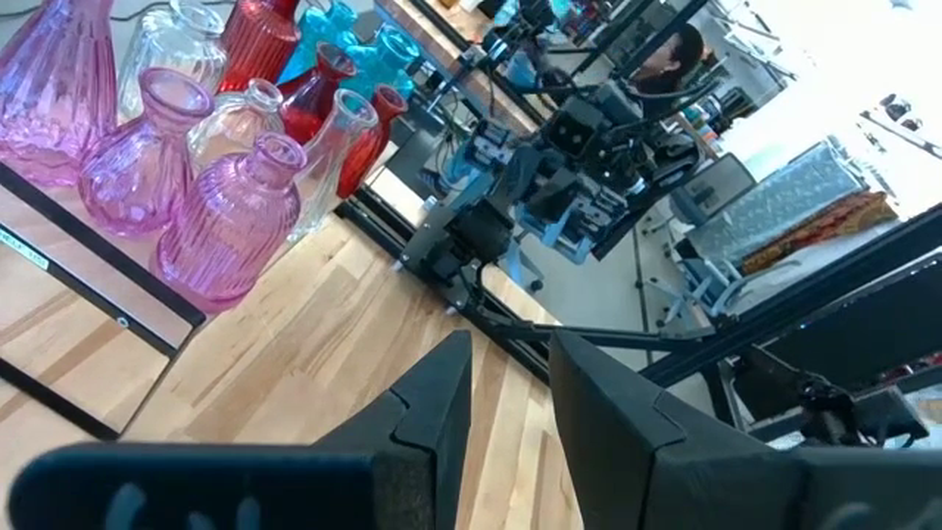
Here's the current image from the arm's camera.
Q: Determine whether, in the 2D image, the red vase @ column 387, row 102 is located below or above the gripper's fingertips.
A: above
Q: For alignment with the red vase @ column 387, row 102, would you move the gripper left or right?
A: left
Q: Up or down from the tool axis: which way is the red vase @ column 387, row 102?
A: up
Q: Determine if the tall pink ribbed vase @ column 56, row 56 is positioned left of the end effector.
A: yes
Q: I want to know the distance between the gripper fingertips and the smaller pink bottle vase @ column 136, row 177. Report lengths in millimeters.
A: 279
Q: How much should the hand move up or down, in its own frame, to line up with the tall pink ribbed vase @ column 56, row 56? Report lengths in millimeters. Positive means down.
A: -76
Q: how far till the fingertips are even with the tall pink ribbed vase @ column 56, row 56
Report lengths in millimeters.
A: 182
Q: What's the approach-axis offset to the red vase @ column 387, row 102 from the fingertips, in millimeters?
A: 373
